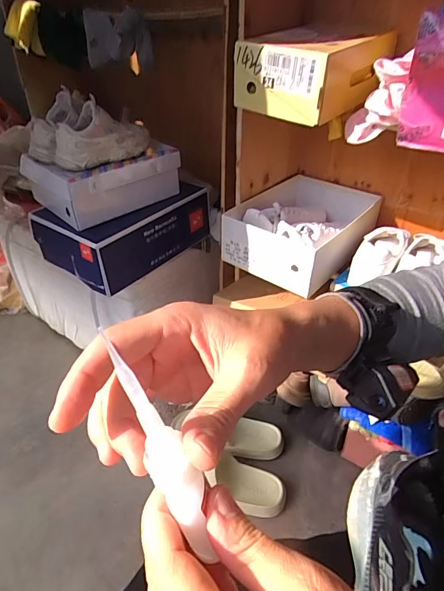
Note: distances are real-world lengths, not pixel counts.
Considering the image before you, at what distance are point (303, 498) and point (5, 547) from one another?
0.552 metres

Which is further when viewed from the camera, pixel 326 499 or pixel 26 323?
pixel 26 323

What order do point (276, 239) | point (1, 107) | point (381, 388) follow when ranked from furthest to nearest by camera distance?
point (1, 107) → point (276, 239) → point (381, 388)

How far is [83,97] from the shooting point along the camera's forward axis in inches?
41.14

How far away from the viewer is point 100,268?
71.3cm

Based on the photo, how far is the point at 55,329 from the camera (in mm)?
1164

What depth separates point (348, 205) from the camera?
2.768ft

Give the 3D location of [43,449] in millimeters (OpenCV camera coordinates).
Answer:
(-396, 343, 861)

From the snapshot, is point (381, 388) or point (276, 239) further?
point (276, 239)

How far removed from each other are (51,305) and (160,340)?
988 millimetres

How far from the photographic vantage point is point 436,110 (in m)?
0.438

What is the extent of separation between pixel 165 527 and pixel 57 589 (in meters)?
0.648

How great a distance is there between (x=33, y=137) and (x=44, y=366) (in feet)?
2.092

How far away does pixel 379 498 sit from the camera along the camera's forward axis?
0.314m

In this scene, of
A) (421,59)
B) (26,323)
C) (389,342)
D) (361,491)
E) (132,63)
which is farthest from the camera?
(26,323)

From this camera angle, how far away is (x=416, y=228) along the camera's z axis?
2.581ft

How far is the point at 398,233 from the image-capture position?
2.241 feet

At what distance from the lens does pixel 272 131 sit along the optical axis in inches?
29.97

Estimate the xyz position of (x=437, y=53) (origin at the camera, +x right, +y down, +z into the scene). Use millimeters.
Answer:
(233, -261, 419)

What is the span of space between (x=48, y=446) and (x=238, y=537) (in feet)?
2.741

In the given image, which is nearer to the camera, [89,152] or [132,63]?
[89,152]

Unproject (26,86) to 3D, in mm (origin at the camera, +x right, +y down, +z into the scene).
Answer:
(-511, -546, 1013)

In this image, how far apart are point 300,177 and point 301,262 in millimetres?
312
